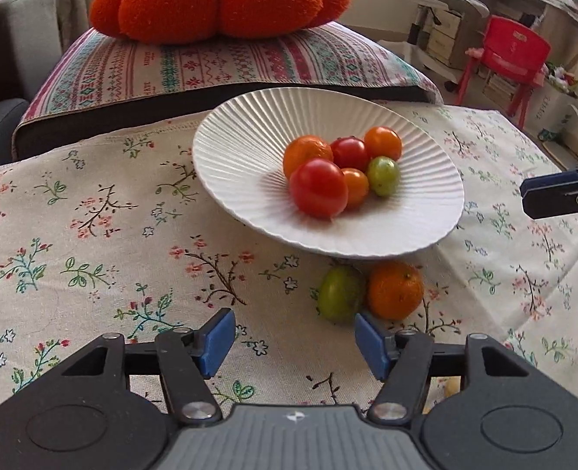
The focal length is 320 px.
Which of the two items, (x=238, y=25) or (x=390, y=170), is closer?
(x=390, y=170)

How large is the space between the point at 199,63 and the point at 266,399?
33.4 cm

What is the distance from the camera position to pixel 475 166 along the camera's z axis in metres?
0.340

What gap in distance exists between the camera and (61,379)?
60mm

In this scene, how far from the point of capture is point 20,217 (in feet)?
0.642

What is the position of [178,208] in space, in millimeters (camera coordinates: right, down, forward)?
(-84, -20, 236)

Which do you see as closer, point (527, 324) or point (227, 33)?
point (527, 324)

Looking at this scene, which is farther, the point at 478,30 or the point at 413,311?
the point at 478,30

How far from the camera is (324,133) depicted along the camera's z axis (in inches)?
11.72

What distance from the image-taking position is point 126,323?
0.564 ft

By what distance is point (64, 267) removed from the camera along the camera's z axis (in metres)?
0.187

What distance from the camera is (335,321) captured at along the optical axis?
184 millimetres

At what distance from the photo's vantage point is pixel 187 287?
0.190m

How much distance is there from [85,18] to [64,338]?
1.837 meters

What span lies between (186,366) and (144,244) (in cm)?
15.3

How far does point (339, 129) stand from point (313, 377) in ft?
0.748

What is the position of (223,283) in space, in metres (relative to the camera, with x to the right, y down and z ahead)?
(-0.041, 0.030, 0.196)

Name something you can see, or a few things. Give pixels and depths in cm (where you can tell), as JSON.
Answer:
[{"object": "mandarin-like orange fruit", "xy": [305, 154]}, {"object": "green tomato", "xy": [383, 176], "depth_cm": 23.9}, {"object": "large red cherry tomato", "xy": [319, 188], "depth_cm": 20.0}, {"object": "green tomato-like fruit", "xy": [342, 293], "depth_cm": 17.9}, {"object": "striped embroidered pillow", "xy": [218, 62], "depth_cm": 32.3}, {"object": "small orange tomato", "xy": [356, 187], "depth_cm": 23.2}]
